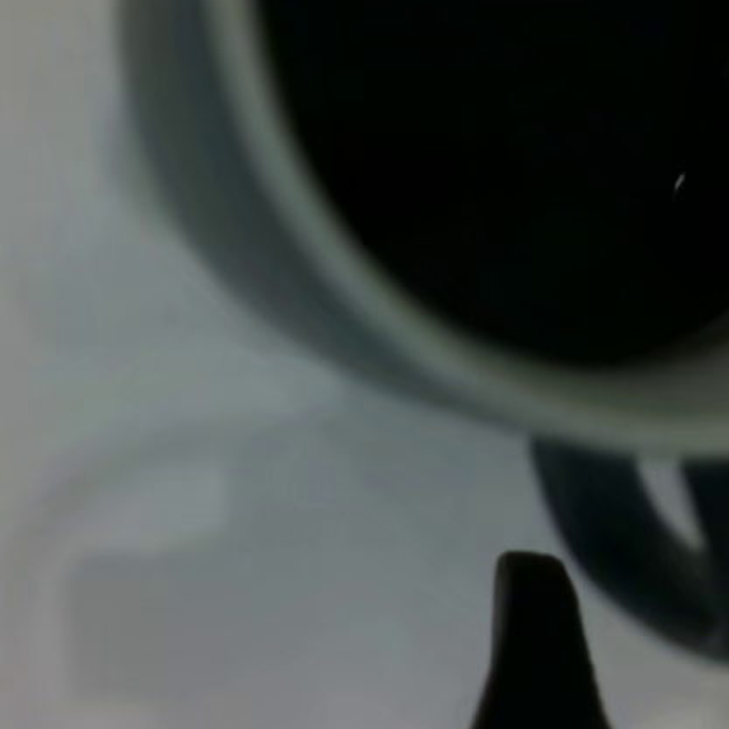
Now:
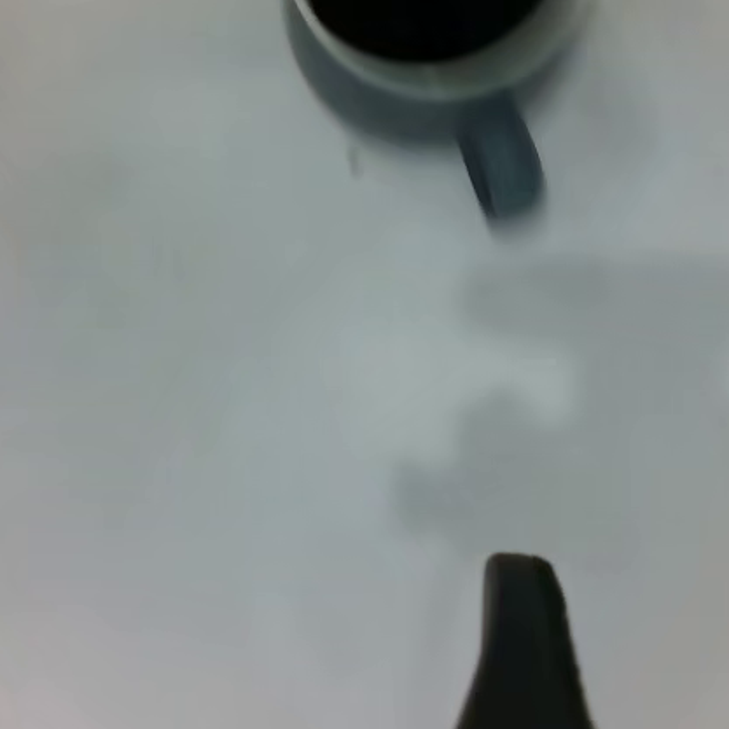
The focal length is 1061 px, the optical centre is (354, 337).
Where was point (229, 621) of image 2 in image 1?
out of view
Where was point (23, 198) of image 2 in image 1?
out of view
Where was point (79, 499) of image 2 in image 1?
out of view
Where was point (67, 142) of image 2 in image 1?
out of view
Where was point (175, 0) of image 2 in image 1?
out of view
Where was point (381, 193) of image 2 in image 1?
out of view
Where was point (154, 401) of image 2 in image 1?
out of view
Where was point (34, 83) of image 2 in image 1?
out of view
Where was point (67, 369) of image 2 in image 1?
out of view
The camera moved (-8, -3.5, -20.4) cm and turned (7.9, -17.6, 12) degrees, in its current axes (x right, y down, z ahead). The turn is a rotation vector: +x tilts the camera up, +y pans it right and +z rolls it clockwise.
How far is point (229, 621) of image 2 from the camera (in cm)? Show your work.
In image 1: out of view, so can't triangulate
Estimated depth ≈ 39.8 cm
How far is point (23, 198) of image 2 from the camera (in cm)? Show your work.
In image 1: out of view, so can't triangulate
Estimated depth ≈ 39.8 cm
